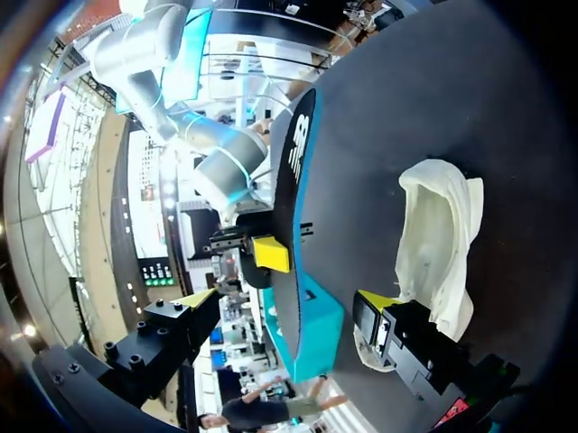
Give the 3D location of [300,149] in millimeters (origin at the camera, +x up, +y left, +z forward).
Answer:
(52, -10, 132)

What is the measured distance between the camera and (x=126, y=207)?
4.787m

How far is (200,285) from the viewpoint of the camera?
647.4cm

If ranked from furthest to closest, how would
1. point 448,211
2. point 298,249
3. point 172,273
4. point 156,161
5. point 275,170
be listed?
point 172,273 → point 156,161 → point 275,170 → point 448,211 → point 298,249

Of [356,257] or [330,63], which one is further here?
[330,63]

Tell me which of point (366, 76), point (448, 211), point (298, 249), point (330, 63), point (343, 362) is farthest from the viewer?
point (330, 63)

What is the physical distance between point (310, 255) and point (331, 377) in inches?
18.48

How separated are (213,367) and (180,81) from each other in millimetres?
6611

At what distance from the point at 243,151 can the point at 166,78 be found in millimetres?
1184

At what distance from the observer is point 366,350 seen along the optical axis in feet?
0.448

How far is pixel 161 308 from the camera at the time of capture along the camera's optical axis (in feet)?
0.215

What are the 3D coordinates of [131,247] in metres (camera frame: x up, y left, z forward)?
(-0.937, 5.459, 5.011)

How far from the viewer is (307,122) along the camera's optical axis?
12.2cm

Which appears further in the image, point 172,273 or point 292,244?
point 172,273

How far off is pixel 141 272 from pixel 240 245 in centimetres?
769.3

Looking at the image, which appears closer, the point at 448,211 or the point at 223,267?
the point at 448,211

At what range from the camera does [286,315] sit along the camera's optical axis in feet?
0.562

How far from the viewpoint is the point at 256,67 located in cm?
198.6

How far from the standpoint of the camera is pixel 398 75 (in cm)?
21.6

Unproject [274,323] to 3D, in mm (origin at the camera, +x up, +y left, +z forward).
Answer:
(-462, 59, 773)

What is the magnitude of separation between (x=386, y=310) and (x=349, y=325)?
447mm

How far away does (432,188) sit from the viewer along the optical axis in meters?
0.130

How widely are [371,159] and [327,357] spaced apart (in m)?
0.560
